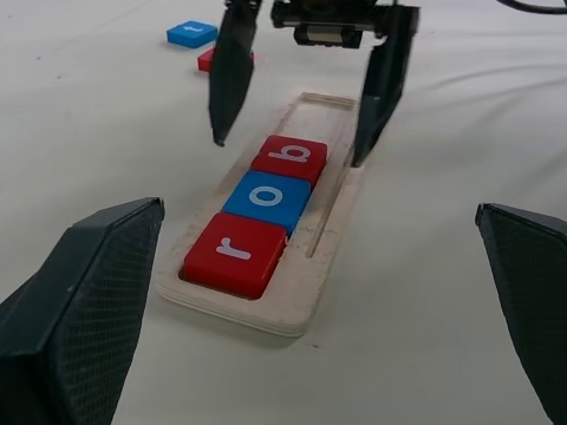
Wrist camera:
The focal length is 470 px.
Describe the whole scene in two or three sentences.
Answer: A light wooden tray sits on a pale surface, holding a red block, a blue block and another red block, each marked with a white letter. Another blue block and a red one lie on the surface further back. Dark gripper fingers show at the left and right edges, and a second dark gripper reaches in from the top.
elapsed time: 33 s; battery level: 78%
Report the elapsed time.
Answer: The elapsed time is 33 seconds.
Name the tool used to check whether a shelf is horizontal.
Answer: A spirit level
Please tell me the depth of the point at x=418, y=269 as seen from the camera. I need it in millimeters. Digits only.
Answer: 200
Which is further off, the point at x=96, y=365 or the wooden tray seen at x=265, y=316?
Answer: wooden tray seen at x=265, y=316
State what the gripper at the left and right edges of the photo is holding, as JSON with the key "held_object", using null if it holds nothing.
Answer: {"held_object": null}
